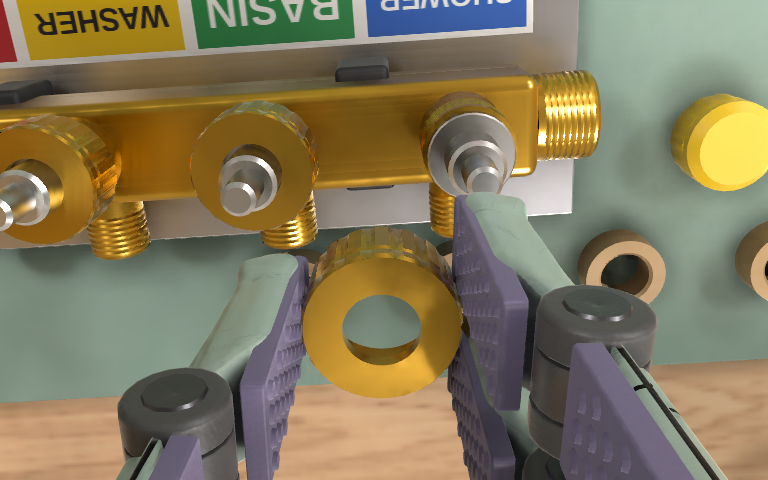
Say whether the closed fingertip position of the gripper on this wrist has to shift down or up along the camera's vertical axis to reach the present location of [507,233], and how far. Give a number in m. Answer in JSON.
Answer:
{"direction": "up", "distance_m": 0.019}

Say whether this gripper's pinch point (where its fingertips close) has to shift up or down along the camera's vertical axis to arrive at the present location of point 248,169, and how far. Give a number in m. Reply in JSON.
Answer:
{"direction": "up", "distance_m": 0.034}

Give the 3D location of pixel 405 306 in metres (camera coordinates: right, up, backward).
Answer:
(0.008, -0.025, -0.266)

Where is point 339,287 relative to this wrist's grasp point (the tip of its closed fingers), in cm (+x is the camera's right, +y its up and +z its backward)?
(-0.8, 0.9, -0.1)

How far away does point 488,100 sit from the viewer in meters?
0.194

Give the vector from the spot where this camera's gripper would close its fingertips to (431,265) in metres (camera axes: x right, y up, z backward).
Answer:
(0.010, 0.013, -0.002)

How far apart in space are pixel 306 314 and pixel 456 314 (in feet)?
0.092

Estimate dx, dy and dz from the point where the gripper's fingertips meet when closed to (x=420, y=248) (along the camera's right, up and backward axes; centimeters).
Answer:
(0.8, 1.6, -0.9)

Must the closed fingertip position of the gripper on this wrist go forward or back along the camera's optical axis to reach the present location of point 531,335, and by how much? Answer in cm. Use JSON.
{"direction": "back", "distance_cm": 2.7}

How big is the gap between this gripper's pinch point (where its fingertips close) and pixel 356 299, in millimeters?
8

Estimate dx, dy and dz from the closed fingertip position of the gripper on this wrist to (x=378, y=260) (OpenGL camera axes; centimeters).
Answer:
(0.0, 1.4, 0.1)

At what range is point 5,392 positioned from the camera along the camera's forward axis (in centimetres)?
27.9

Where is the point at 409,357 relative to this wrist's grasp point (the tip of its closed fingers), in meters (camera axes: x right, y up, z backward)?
(0.006, -0.005, -0.006)

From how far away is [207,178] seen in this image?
174mm

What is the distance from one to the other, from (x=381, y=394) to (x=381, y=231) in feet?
0.105

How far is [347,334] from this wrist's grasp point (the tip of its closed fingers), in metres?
0.143

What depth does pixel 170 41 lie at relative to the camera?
0.226m

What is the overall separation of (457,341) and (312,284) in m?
0.030

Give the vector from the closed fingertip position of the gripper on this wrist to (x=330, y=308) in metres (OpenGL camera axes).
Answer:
(-0.009, 0.005, -0.002)

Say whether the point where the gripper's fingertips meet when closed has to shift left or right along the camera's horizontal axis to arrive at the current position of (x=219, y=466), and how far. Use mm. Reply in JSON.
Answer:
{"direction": "left", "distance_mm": 21}
